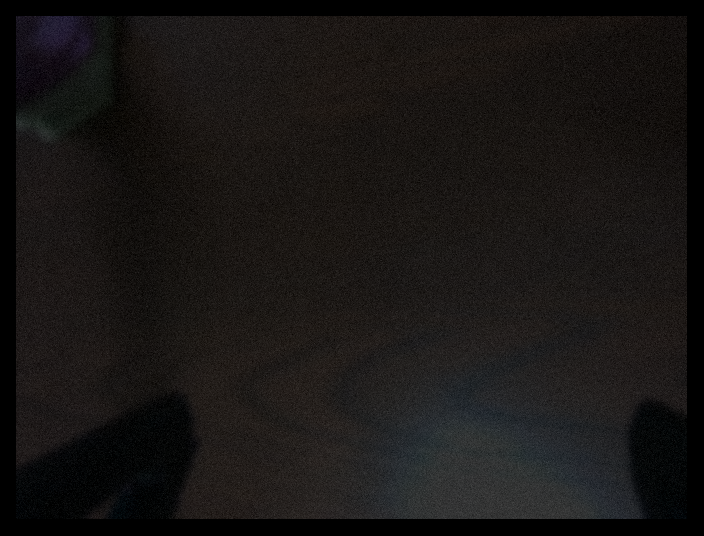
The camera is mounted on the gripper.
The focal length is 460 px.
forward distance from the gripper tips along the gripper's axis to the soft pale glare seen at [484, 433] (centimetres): 14.8
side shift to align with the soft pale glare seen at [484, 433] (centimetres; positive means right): +4.9
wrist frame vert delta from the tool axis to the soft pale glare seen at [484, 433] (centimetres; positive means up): -14.7
